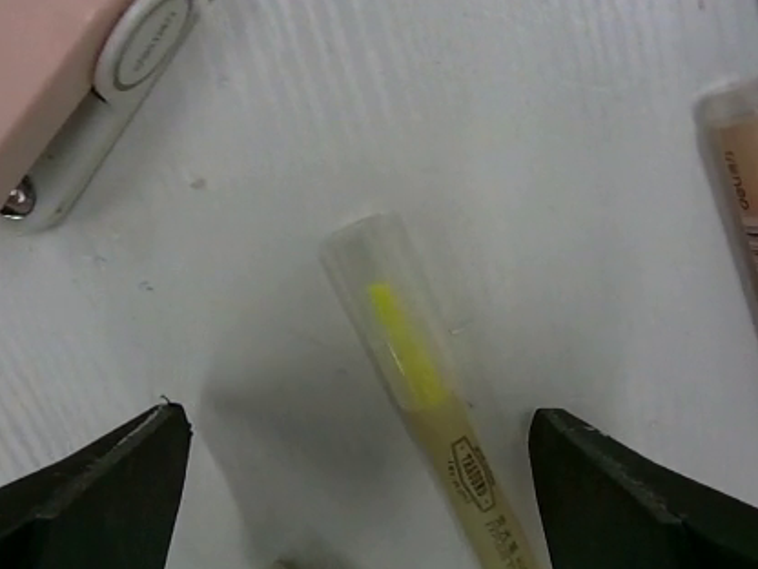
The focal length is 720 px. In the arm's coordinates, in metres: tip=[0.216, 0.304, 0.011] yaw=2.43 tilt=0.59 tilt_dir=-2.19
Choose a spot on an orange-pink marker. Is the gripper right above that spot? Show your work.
Orange-pink marker: pixel (744, 119)
Spot straight below the gripper: (357, 411)
Gap right in the image ≈ 0.070 m
Gap up in the image ≈ 0.059 m
Image right, in the arm's axes = (cos(yaw), sin(yaw)) = (cos(2.43), sin(2.43)) = (-0.757, 0.653)
Image up, in the arm's axes = (-sin(yaw), cos(yaw)) = (-0.653, -0.757)
Move = gap right · image right + gap up · image up = 0.070 · (-0.757, 0.653) + 0.059 · (-0.653, -0.757) = (-0.092, 0.001) m
Goal = tip + move = (0.216, 0.304) + (-0.092, 0.001) = (0.124, 0.305) m
Length of the move = √((-0.092)² + 0.001²) = 0.092 m
Lined up (within 0.02 m)? 0.092 ≥ 0.02, so no
